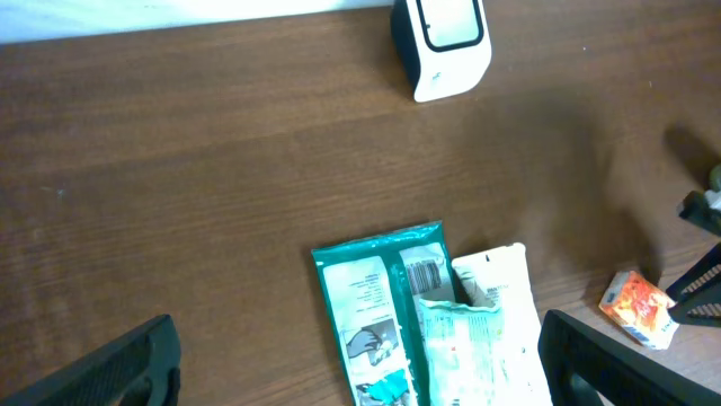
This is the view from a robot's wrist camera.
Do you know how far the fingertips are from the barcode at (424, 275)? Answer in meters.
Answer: Close to 0.290 meters.
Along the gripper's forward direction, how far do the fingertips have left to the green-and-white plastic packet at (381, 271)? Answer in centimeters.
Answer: Around 22.6 centimeters to go.
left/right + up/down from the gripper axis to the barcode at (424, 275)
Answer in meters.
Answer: Aligning the claw with the barcode at (424, 275) in the gripper frame takes 0.064 meters right and 0.159 meters down.
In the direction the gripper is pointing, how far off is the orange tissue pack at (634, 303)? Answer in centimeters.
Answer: The orange tissue pack at (634, 303) is 23.8 centimeters ahead.
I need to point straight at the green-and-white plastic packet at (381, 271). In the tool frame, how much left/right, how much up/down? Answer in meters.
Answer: In the tool frame, pointing the fingers straight at the green-and-white plastic packet at (381, 271) calls for a shift of 0.019 meters right and 0.147 meters down.
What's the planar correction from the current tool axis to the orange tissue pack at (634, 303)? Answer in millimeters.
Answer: To center the orange tissue pack at (634, 303) on the tool axis, the gripper moves 299 millimeters right and 201 millimeters down.
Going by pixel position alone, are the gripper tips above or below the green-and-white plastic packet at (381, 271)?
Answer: In the picture, the gripper tips are below the green-and-white plastic packet at (381, 271).
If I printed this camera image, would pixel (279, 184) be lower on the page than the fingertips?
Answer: No.
